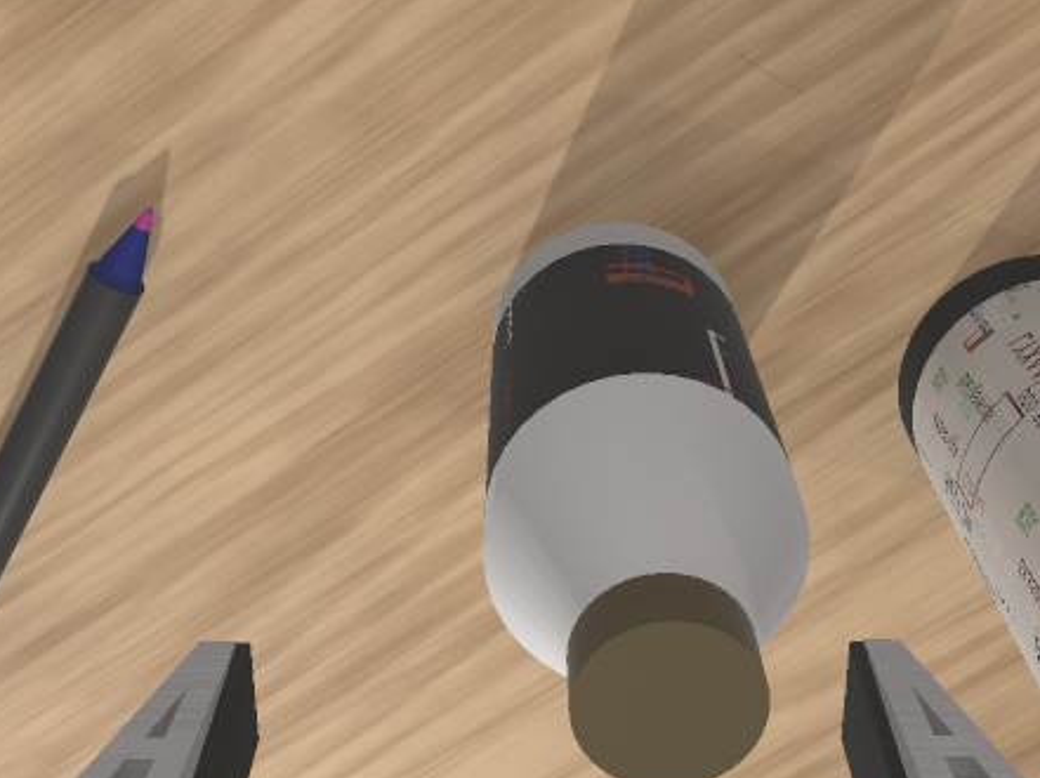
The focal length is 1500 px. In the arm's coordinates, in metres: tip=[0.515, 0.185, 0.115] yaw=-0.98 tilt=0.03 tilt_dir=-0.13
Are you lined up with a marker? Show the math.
Marker: pixel (29, 451)
Spot straight below the gripper: (535, 175)
Error right in the image ~ -0.117 m
Error up in the image ~ -0.061 m
Image right, in the arm's axes = (cos(yaw), sin(yaw)) = (cos(-0.98), sin(-0.98)) = (0.557, -0.830)
Image up, in the arm's axes = (-sin(yaw), cos(yaw)) = (0.830, 0.557)
Move = error right * image right + error up * image up = -0.117 * (0.557, -0.830) + (-0.061) * (0.830, 0.557) = (-0.116, 0.063) m
Target = tip + move = (0.515, 0.185) + (-0.116, 0.063) = (0.399, 0.248) m
Length of the move = sqrt((-0.116)**2 + 0.063**2) = 0.132 m
Lined up (within 0.02 m)? 0.132 >= 0.02, so no
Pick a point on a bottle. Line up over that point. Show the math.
Bottle: pixel (640, 500)
Spot straight below the gripper: (535, 175)
Error right in the image ~ 0.016 m
Error up in the image ~ -0.021 m
Image right, in the arm's axes = (cos(yaw), sin(yaw)) = (cos(-0.98), sin(-0.98)) = (0.557, -0.830)
Image up, in the arm's axes = (-sin(yaw), cos(yaw)) = (0.830, 0.557)
Move = error right * image right + error up * image up = 0.016 * (0.557, -0.830) + (-0.021) * (0.830, 0.557) = (-0.009, -0.025) m
Target = tip + move = (0.515, 0.185) + (-0.009, -0.025) = (0.506, 0.160) m
Length of the move = sqrt((-0.009)**2 + (-0.025)**2) = 0.027 m
Lined up already (within 0.02 m)? 0.027 >= 0.02, so no
